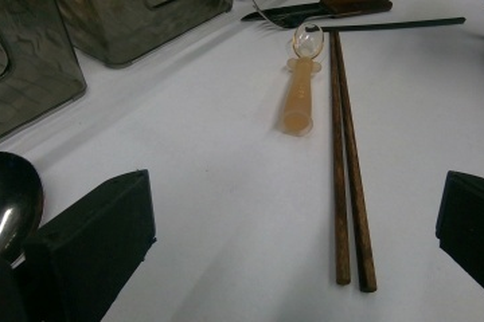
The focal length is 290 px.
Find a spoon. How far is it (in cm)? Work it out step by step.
Position in the image: (12, 181)
Edges: (14, 154), (14, 260)
Apparent size = 260 − 154 = 106 px
Physical size ≈ 4.4 cm
Depth = focal length × physical size ÷ apparent size = 290 × 4.4 ÷ 106 = 12.0 cm
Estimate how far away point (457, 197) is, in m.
0.07
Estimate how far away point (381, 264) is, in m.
0.14
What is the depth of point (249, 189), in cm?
15.9
